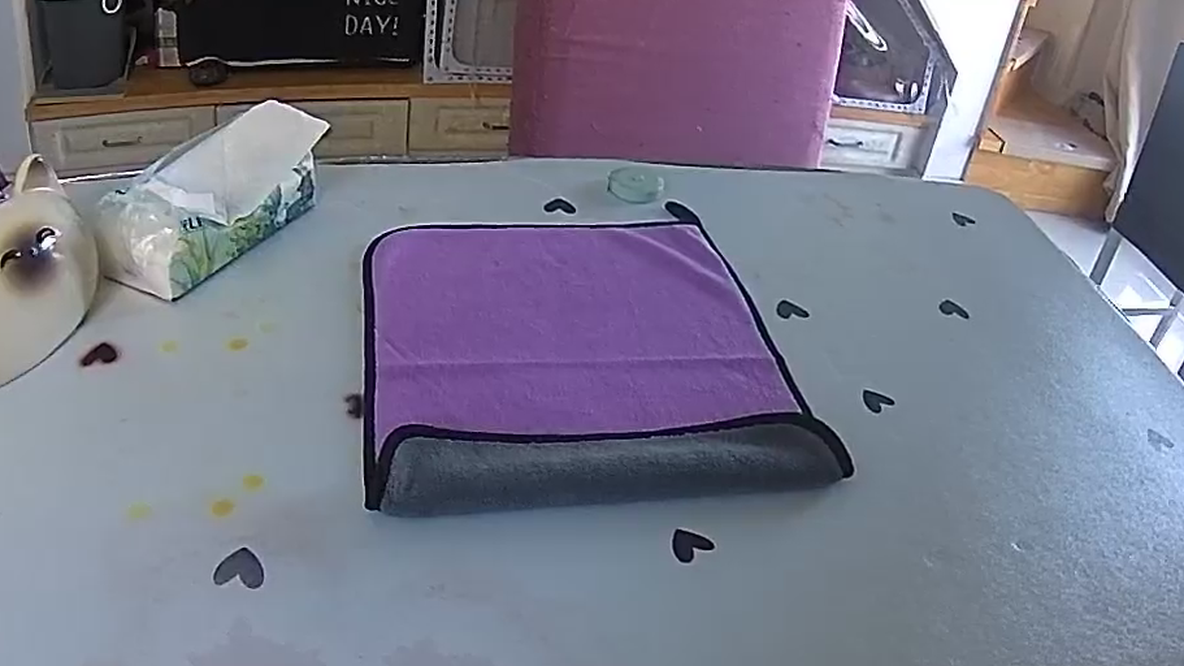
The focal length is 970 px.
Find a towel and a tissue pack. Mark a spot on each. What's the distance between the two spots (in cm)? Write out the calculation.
Towel: pixel (582, 363), depth: about 65.3 cm
Tissue pack: pixel (212, 213), depth: about 62.4 cm
Gap in the image plane: about 28.9 cm
Depth gap = 65.3 - 62.4 = 2.9 cm
Straight-line distance = sqrt(gap in the image plane^2 + depth gap^2) = sqrt(28.9^2 + 2.9^2) = 29.0 cm
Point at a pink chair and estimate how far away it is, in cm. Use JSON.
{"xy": [680, 44], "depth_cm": 199.3}
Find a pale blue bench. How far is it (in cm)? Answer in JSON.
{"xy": [11, 571], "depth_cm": 44.9}
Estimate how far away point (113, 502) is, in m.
0.499
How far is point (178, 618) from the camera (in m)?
0.454
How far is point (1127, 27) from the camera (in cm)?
262.8
